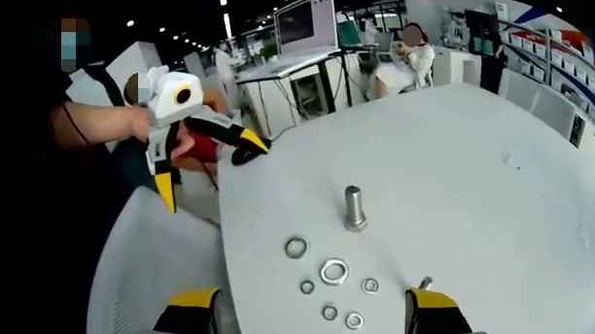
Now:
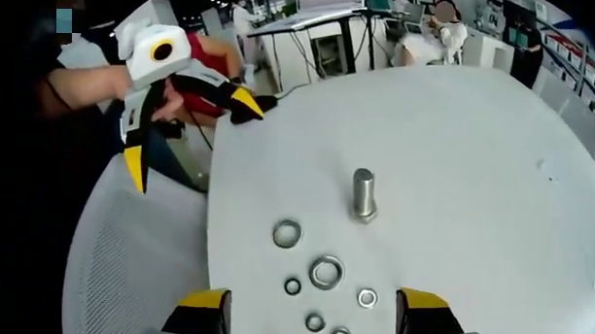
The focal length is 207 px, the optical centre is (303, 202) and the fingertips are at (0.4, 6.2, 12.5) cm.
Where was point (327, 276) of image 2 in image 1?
[334, 275]
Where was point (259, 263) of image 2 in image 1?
[275, 273]
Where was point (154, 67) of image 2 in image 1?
[175, 109]
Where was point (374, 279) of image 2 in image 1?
[375, 271]
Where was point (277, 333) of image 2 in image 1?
[299, 327]
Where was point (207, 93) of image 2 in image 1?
[218, 134]
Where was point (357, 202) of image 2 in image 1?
[350, 214]
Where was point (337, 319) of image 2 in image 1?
[348, 307]
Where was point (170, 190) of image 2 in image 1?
[189, 220]
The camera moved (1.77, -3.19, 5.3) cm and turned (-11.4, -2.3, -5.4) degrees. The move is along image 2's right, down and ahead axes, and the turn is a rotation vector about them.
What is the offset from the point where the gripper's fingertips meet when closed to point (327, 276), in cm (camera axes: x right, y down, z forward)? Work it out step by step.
Match in image 1: (334, 275)
Lens distortion: small
Corrected for the turn = (334, 275) rotated by (11.4, 2.3, 5.4) degrees = (336, 234)
Disparity in y = 234 - 276 = -42 px
Pixels from centre = 234 - 202 = 32 px
Depth = (focal length × move down - pixels from centre × move ahead) / disparity = (207 × (-3.19) - 32 × 5.3) / (-42) = (-660.33 - 169.6) / (-42) = -829.93 / (-42) = 19.8 cm
Right of the camera ≈ 2.4 cm
Down from the camera ≈ 7.5 cm
From the fingertips = (right, down, depth) - fingertips = (2.4, 7.5, 19.8) - (0.4, 6.2, 12.5) = (2.0, 1.3, 7.3) cm
Would closing now pinch that exact spot? no
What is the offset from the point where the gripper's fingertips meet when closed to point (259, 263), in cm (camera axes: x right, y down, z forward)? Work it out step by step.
Match in image 1: (275, 273)
Lens distortion: small
Corrected for the turn = (275, 273) rotated by (11.4, 2.3, 5.4) degrees = (280, 227)
Disparity in y = 227 - 263 = -36 px
Pixels from centre = 227 - 202 = 25 px
Depth = (focal length × move down - pixels from centre × move ahead) / disparity = (207 × (-3.19) - 25 × 5.3) / (-36) = (-660.33 - 132.5) / (-36) = -792.83 / (-36) = 22.0 cm
Right of the camera ≈ -4.9 cm
Down from the camera ≈ 6.8 cm
From the fingertips = (right, down, depth) - fingertips = (-4.9, 6.8, 22.0) - (0.4, 6.2, 12.5) = (-5.3, 0.6, 9.5) cm
Would closing now pinch that exact spot? no
